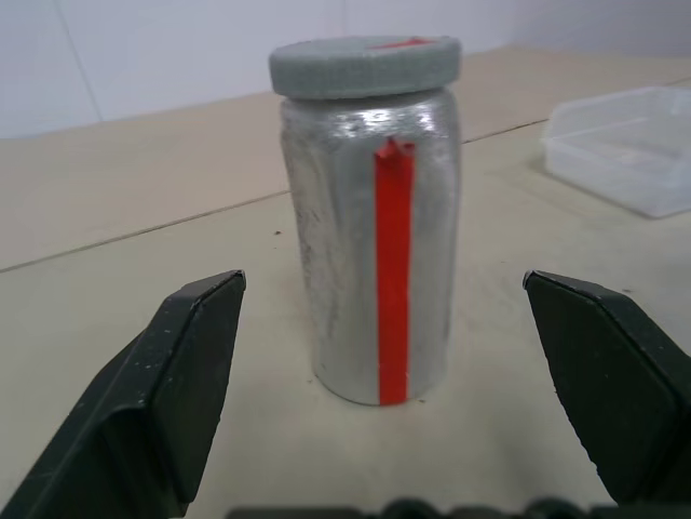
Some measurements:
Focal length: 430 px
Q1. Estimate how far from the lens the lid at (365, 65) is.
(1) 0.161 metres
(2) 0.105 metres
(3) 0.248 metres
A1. (2)

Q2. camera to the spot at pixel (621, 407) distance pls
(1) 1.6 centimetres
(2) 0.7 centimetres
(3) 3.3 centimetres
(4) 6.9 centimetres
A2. (4)

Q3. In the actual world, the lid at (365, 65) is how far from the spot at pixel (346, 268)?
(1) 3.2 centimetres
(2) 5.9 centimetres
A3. (2)

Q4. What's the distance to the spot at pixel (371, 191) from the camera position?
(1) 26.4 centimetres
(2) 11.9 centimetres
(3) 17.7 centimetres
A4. (2)

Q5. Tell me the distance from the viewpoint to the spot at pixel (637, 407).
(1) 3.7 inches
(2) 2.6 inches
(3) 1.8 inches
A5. (2)

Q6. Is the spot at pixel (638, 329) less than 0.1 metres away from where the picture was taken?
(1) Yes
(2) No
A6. (1)

